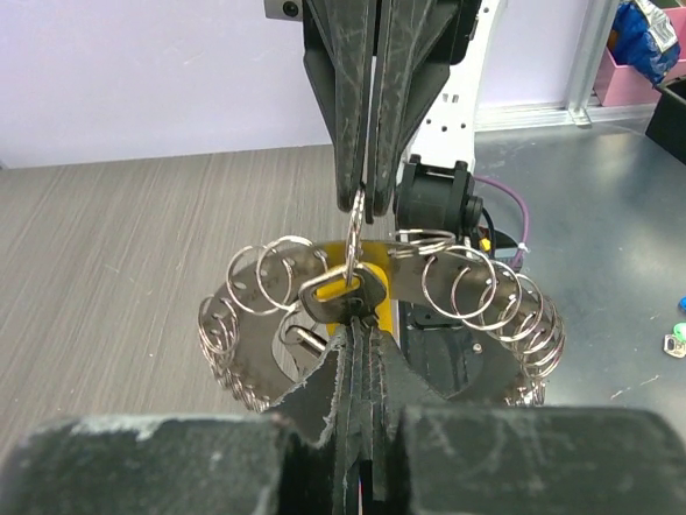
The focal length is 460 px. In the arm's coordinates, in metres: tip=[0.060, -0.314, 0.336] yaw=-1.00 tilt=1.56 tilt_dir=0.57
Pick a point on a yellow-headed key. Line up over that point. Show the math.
Yellow-headed key: pixel (341, 289)
Where the gripper would land: (363, 338)
Error right in the picture ≈ -0.005 m
Error up in the picture ≈ 0.005 m
Picture right, in the arm's axes = (cos(yaw), sin(yaw)) = (cos(-1.00), sin(-1.00)) = (0.540, -0.841)
Picture up, in the arm's axes = (-sin(yaw), cos(yaw)) = (0.841, 0.540)
Move = error right × picture right + error up × picture up = -0.005 × (0.540, -0.841) + 0.005 × (0.841, 0.540) = (0.002, 0.007) m
Target = tip + move = (0.060, -0.314) + (0.002, 0.007) = (0.062, -0.307) m
Length of the move = √(0.002² + 0.007²) = 0.007 m
Lined up to begin with (within 0.02 m)? 0.007 < 0.02, so yes
